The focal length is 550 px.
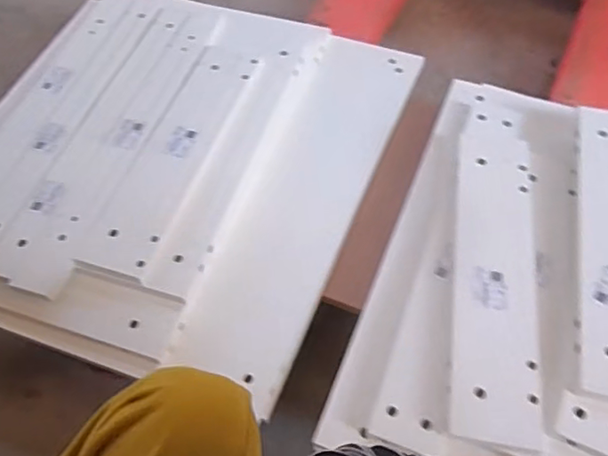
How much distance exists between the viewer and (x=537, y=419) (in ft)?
2.01

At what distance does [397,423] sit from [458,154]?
0.41 meters

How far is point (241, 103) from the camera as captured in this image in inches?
34.40

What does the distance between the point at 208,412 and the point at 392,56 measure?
768 millimetres

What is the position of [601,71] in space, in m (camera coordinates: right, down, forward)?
(0.569, -0.300, 1.065)

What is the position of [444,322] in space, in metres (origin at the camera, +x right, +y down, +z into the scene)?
(0.172, 0.116, 0.678)

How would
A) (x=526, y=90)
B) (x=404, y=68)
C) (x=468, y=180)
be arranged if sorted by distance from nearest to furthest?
(x=468, y=180)
(x=404, y=68)
(x=526, y=90)

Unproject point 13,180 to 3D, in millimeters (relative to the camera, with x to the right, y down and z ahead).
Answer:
(-418, -69, 782)

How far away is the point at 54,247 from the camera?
733mm

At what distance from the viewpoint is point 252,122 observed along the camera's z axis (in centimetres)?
86.2

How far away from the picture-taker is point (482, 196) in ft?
2.56

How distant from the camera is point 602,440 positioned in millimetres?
598

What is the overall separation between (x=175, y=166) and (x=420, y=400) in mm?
463

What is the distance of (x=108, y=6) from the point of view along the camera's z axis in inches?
39.99

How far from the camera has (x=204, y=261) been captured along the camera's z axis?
74.3cm

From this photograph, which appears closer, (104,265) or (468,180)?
(104,265)

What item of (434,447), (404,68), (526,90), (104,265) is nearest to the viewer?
(434,447)

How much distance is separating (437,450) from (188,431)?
305mm

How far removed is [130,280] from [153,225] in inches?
3.23

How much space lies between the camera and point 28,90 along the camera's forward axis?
891 mm

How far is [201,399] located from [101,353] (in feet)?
0.96

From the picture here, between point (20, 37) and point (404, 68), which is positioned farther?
point (20, 37)
